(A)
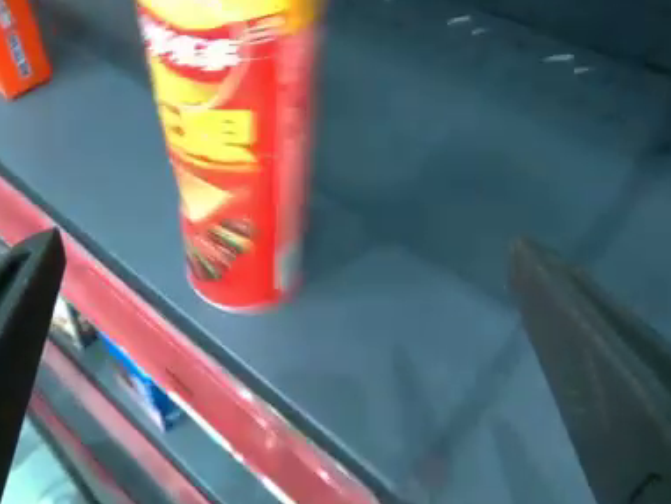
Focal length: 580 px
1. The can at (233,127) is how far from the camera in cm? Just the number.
23.6
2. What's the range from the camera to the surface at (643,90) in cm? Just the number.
44.7
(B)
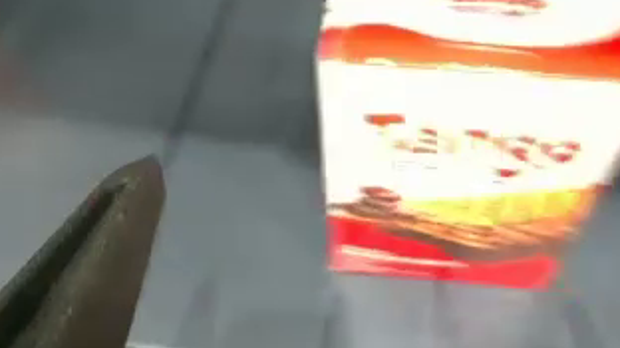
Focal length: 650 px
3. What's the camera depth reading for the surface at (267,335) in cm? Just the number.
29.9
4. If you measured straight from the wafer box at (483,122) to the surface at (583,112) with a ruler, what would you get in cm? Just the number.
3.3
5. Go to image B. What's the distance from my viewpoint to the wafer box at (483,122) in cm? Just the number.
21.9
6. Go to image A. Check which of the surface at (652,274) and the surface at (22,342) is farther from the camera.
surface at (652,274)
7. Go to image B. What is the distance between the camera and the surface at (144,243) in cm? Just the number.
11.5
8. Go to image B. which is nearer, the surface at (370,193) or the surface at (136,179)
surface at (136,179)
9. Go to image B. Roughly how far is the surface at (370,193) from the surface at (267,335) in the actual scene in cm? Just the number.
8.8
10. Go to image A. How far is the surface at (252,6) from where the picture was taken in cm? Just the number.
20.1
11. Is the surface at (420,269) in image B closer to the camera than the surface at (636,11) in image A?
yep
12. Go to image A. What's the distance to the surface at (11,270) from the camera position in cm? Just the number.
9.7
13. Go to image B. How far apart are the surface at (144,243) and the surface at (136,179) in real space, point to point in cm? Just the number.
1.1
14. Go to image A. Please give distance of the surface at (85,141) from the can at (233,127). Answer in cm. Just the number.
23.1
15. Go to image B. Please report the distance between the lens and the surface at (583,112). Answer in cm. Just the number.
20.8
